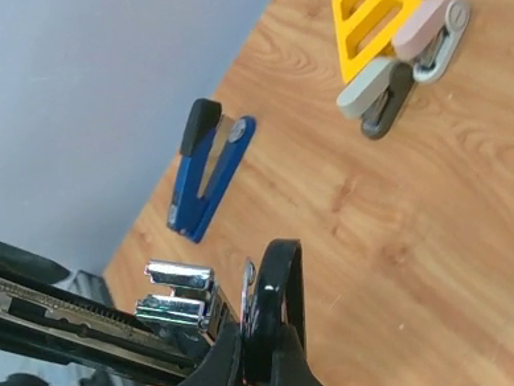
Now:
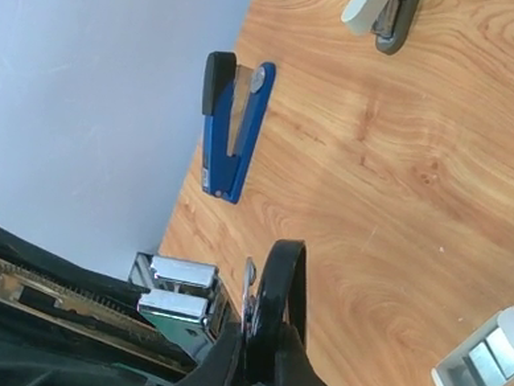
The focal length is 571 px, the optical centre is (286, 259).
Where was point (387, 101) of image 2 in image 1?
[365, 181]
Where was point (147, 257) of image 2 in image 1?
[89, 276]
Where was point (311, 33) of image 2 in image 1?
[296, 100]
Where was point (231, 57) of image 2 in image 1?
[218, 106]
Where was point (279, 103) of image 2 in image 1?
[255, 158]
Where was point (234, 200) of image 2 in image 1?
[196, 240]
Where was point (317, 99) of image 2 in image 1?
[295, 163]
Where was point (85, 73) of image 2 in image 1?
[62, 88]
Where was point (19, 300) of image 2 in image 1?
moved
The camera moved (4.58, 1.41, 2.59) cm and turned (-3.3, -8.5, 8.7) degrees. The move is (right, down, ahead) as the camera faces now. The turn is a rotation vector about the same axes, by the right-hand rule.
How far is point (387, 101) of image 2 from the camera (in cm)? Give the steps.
Match in image 1: (365, 181)
Lens distortion: small
With the camera's turn undone = (365, 181) rotated by (3.3, 8.5, -8.7) degrees = (439, 126)
Parallax in x = 439 - 387 = 52 px
Pixels from centre = 439 - 286 = 153 px
Depth = (focal length * move right - pixels from centre * move ahead) / parallax = (571 * 4.58 - 153 * 2.59) / 52 = (2615.18 - 396.27) / 52 = 2218.91 / 52 = 42.7 cm
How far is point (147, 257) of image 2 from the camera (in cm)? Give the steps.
Match in image 1: (89, 276)
Lens distortion: small
With the camera's turn undone = (89, 276) rotated by (3.3, 8.5, -8.7) degrees = (182, 265)
Parallax in x = 182 - 147 = 35 px
Pixels from centre = 182 - 286 = -104 px
Depth = (focal length * move right - pixels from centre * move ahead) / parallax = (571 * 4.58 - (-104) * 2.59) / 35 = (2615.18 - (-269.36)) / 35 = 2884.54 / 35 = 82.4 cm
